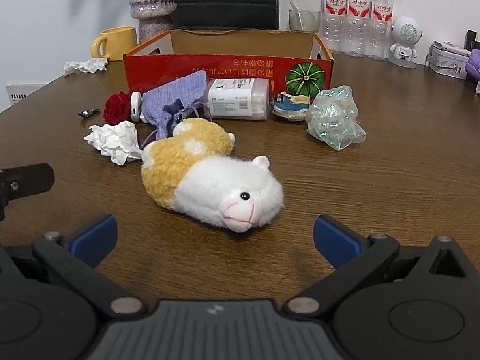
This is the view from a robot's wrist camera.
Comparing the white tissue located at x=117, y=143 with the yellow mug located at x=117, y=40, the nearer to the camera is the white tissue.
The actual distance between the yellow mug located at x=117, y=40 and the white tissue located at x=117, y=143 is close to 19.0 inches.
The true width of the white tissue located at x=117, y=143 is 2.0 inches.
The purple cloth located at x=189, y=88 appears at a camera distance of 15.9 inches.
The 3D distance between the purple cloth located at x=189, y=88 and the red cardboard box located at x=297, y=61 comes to 6.3 inches.
